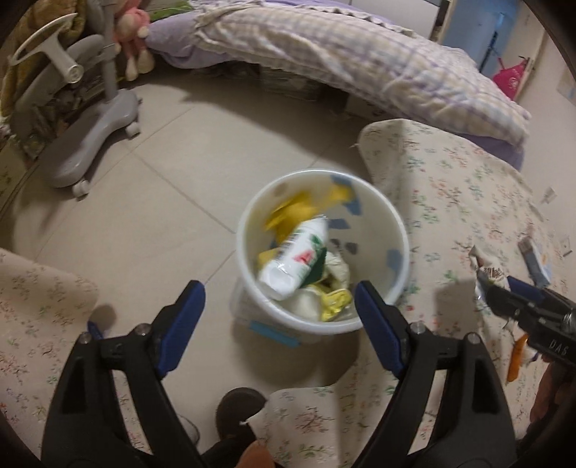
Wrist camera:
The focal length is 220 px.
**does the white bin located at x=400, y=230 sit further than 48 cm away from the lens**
no

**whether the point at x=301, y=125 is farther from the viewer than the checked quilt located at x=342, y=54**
yes

